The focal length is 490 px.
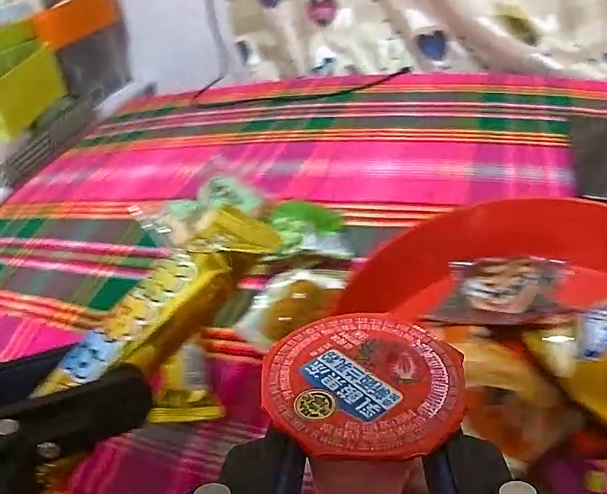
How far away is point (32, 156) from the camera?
0.67 m

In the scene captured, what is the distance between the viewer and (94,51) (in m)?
0.83

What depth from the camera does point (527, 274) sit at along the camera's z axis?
0.731 ft

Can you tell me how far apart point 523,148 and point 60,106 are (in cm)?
70.6

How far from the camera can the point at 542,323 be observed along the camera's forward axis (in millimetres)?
194

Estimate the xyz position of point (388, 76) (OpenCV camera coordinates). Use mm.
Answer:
(108, -228, 618)

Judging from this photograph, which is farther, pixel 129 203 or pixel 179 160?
pixel 179 160

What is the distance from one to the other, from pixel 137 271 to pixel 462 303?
0.847ft

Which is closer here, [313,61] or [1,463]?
[1,463]

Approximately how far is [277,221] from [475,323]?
0.16m

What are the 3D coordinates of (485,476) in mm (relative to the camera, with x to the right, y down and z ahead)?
(33, 42, 79)

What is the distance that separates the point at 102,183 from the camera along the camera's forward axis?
530 millimetres

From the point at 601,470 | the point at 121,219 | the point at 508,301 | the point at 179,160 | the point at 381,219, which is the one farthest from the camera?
the point at 179,160

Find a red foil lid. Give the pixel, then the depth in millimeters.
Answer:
[361, 384], 101 millimeters

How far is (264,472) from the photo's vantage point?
0.280 ft

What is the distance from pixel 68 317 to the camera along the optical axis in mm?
345

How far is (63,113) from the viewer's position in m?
0.73

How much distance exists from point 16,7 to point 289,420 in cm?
89.4
